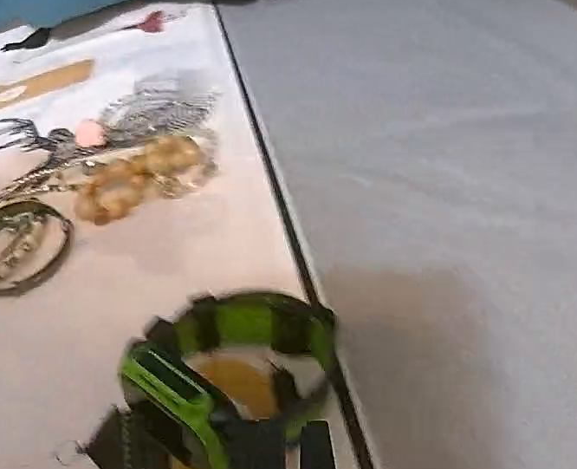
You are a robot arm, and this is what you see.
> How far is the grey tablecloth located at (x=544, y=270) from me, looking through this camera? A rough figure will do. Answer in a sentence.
It's roughly 0.21 meters from the lens.
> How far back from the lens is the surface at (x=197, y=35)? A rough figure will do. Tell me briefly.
Roughly 0.47 meters from the viewpoint.
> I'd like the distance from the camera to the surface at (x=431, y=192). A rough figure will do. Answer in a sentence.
It's about 0.26 meters away.
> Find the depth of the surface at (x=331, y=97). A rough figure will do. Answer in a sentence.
I'd say 0.34 meters.
